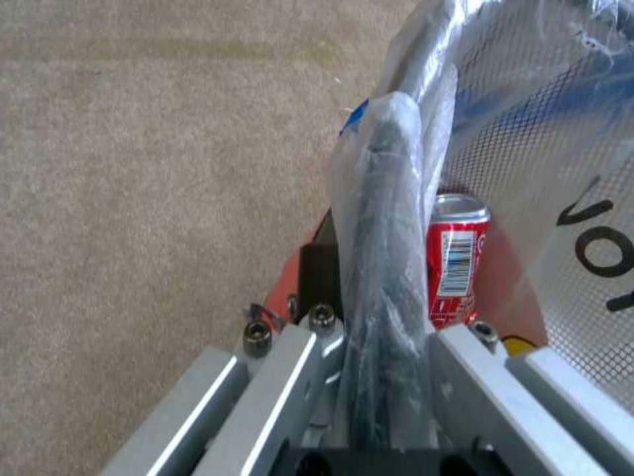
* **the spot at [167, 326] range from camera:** 37 cm
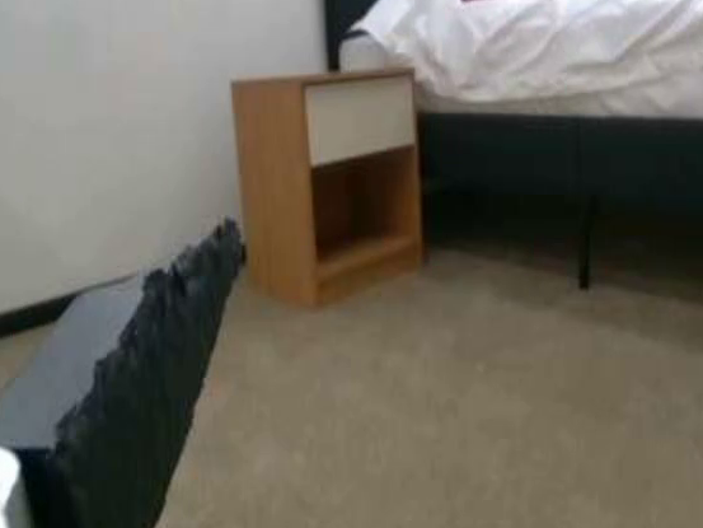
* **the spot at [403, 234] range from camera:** 179 cm
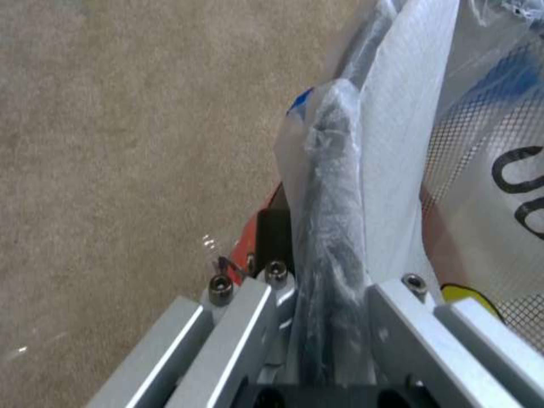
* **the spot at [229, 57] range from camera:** 54 cm
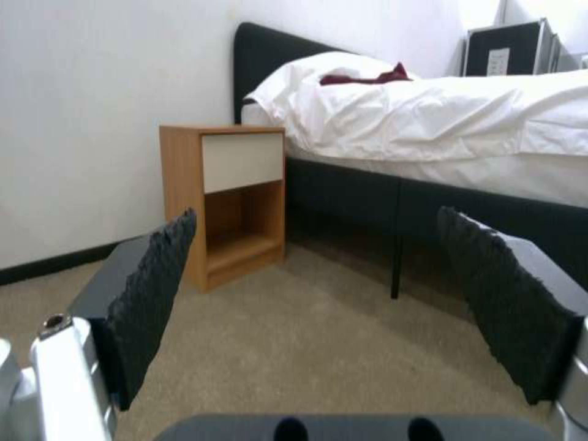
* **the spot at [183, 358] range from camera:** 79 cm
